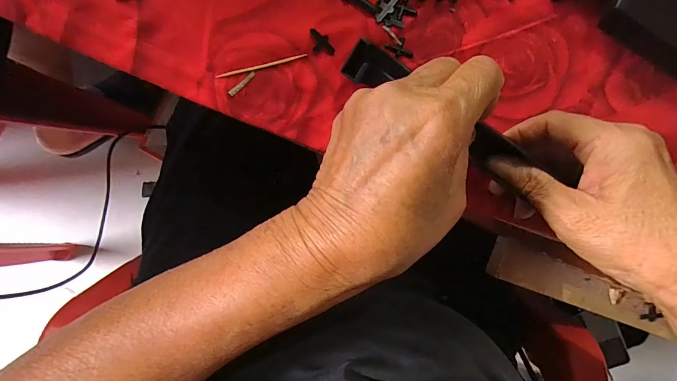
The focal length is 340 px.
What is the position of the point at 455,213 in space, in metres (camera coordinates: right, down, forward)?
(0.060, 0.012, 0.176)

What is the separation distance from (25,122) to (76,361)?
475 mm

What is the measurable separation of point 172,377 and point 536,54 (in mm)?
306

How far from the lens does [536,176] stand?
8.21 inches

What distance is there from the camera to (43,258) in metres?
0.655

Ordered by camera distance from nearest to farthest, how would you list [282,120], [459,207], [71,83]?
1. [459,207]
2. [282,120]
3. [71,83]

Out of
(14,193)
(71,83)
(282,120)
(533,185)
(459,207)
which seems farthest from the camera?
(14,193)

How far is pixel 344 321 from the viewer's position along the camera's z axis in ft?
0.739

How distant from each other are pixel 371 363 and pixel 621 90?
0.894ft

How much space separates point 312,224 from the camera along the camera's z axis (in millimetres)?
160

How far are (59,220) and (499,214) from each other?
0.844 m

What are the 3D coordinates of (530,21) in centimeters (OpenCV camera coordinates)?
(14.0, -12.4, 25.0)

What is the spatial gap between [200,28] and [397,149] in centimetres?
16.9

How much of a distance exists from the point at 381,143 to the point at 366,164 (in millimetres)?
12

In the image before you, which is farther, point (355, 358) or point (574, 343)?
point (574, 343)

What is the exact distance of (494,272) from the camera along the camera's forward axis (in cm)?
28.5

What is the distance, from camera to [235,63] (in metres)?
0.233

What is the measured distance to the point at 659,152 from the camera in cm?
17.7

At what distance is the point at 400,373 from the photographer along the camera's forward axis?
19.2cm

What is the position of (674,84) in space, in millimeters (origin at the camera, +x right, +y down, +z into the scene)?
(259, -82, 263)

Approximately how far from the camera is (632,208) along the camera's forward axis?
17.5cm

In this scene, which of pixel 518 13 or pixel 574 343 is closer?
pixel 518 13
